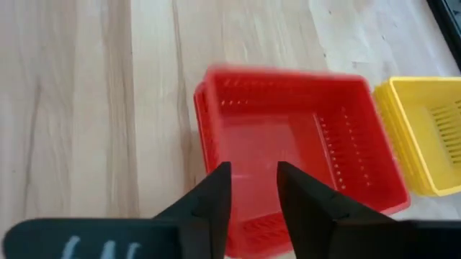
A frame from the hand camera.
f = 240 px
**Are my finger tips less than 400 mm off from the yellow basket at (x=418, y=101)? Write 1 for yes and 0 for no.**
1

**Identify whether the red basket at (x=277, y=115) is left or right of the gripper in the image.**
right

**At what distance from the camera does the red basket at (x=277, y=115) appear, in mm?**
237 mm

